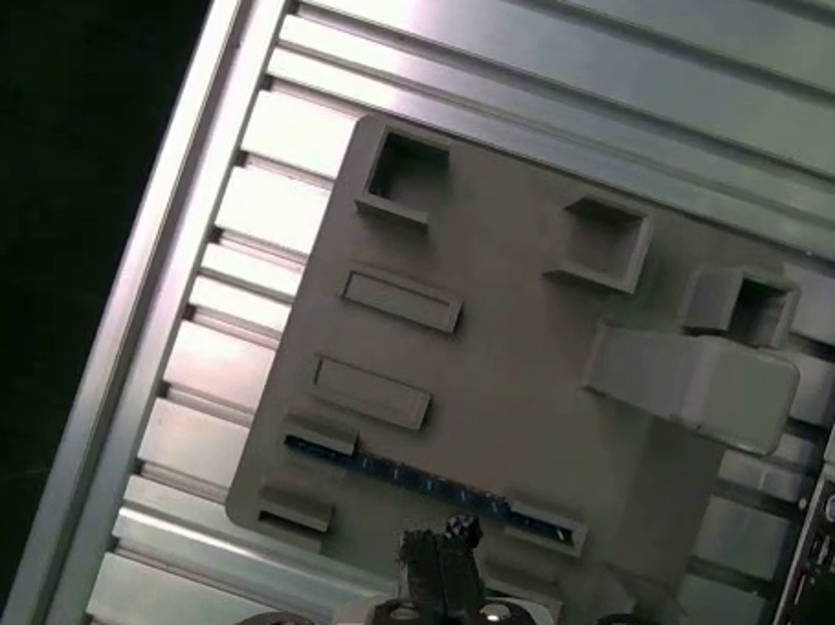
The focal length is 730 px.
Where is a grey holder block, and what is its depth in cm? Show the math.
Pixel: (744, 305)
Edges: (688, 291), (793, 318)
Size in pixels = √((793 − 688)² + (318 − 291)²) = 108 px
True size ≈ 4.6 cm
Depth = focal length × true size ÷ size in pixels = 730 × 4.6 ÷ 108 = 31.1 cm
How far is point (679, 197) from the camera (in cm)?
35.5
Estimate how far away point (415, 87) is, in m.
0.358
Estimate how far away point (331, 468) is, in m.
0.339
